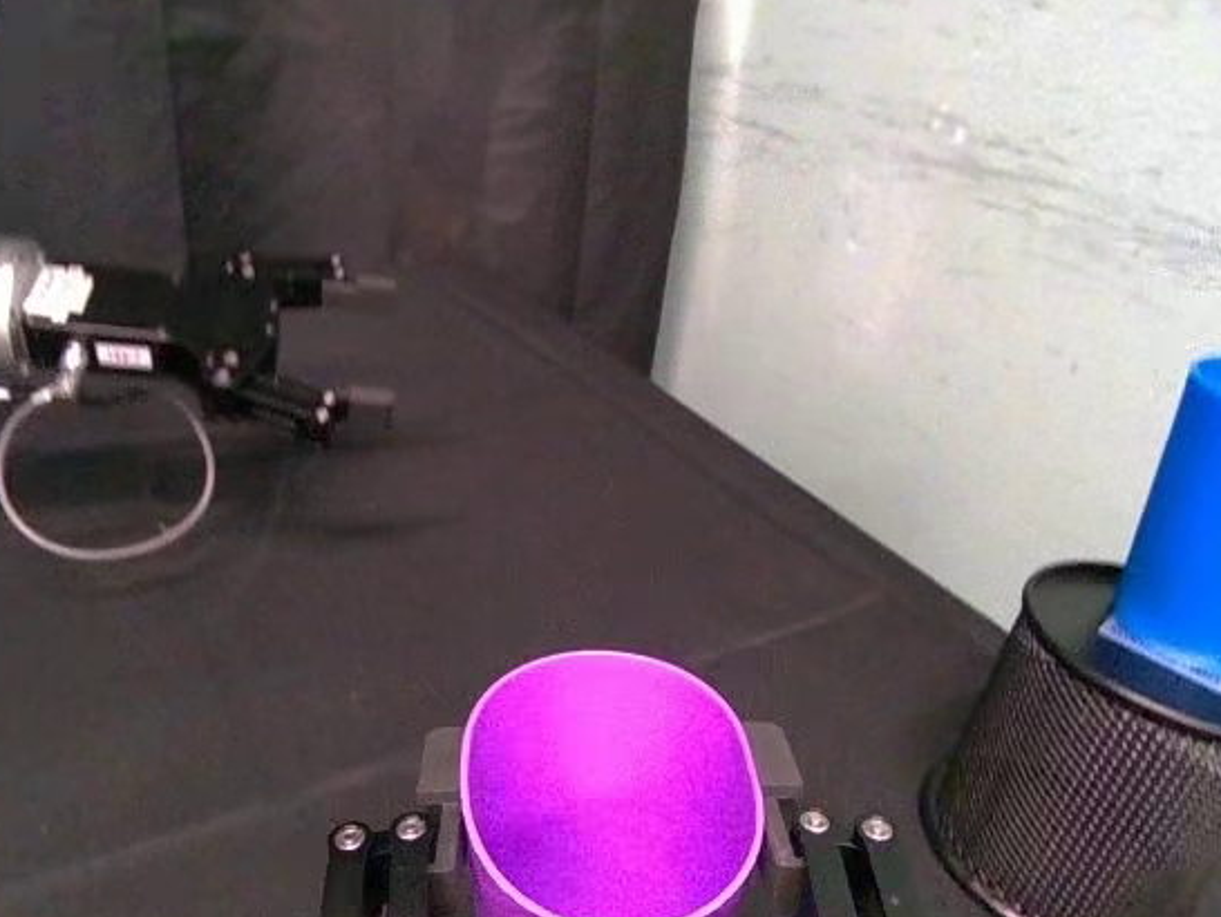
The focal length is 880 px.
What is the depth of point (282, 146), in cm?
78.8
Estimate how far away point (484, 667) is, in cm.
37.0
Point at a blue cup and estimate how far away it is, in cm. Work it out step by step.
Position in the image: (1190, 578)
Opposite edges: (1185, 385), (1185, 656)
Apparent size = 656 − 385 = 271 px
True size ≈ 8.1 cm
Depth = focal length × true size / apparent size = 880 × 8.1 / 271 = 26.3 cm
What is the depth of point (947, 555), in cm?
77.8
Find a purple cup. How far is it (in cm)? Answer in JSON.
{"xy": [613, 810], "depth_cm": 17.2}
